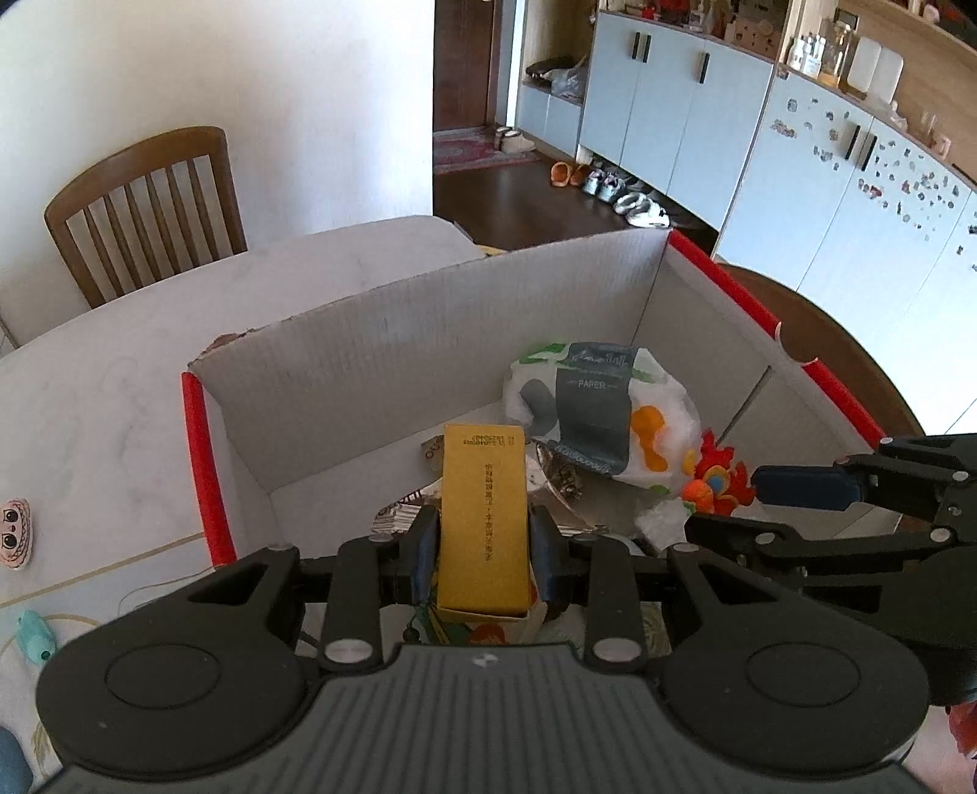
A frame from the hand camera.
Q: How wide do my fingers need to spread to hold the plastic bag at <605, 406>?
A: 0.068 m.
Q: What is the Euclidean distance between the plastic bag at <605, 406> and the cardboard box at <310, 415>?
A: 0.151 m.
